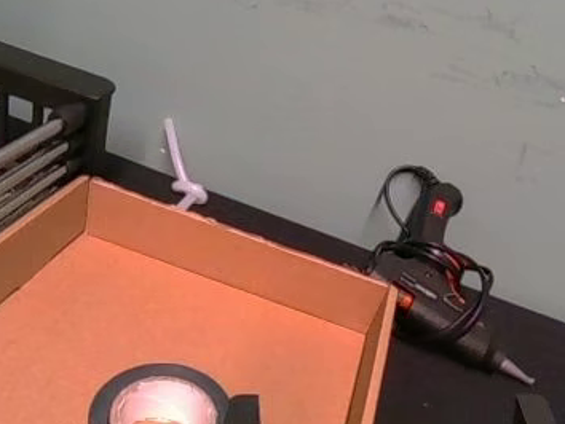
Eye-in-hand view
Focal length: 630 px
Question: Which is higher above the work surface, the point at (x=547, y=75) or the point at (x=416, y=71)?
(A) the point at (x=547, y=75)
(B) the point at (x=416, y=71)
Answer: A

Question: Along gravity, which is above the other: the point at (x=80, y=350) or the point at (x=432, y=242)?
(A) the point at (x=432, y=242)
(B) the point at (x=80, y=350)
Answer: A

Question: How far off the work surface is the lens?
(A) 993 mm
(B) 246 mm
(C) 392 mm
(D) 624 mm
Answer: B

